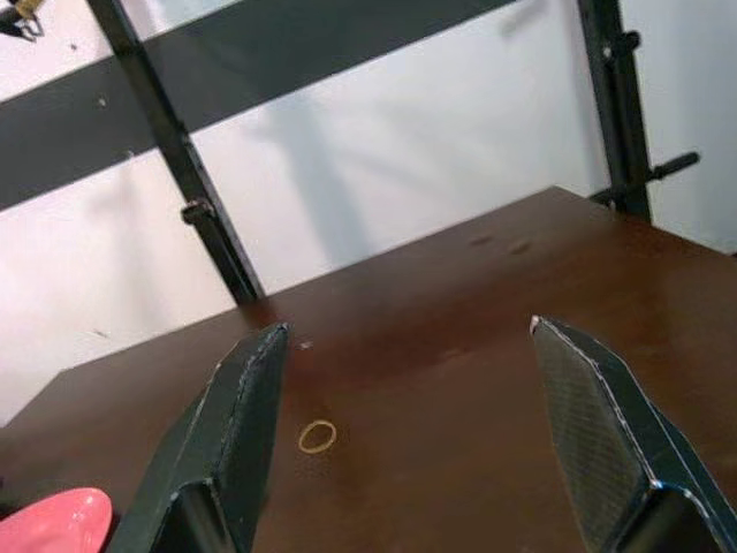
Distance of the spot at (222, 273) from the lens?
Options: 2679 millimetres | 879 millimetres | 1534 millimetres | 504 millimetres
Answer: 879 millimetres
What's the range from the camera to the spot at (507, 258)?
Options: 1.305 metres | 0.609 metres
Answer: 0.609 metres
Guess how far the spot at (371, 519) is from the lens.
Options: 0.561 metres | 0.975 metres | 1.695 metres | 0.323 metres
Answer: 0.323 metres
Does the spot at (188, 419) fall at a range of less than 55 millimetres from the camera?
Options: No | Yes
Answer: No
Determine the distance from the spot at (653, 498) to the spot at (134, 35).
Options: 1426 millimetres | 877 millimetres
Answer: 877 millimetres
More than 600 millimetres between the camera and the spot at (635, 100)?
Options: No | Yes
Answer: Yes
